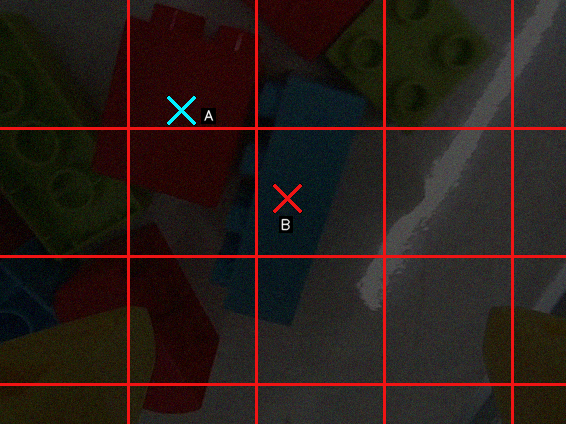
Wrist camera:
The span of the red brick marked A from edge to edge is 1.3in.
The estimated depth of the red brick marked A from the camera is 4.2in.
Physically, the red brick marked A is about 1.8in in length.
